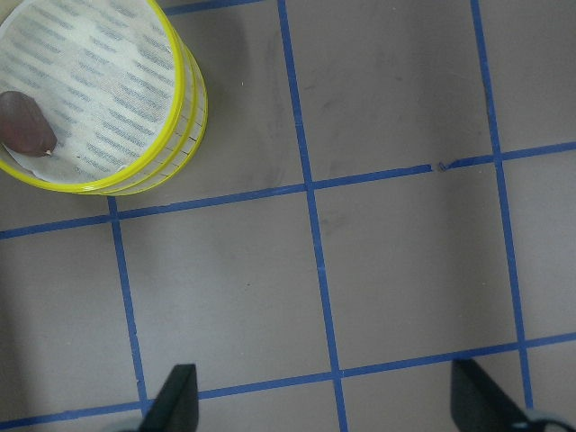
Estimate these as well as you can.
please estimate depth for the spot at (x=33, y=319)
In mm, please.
about 516 mm

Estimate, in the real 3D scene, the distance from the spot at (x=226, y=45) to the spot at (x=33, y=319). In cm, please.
about 41.5 cm

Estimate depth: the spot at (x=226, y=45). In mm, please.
about 508 mm

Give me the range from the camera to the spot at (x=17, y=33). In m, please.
about 0.418 m

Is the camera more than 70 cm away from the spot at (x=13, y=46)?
no

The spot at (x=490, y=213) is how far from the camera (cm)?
about 51.9 cm

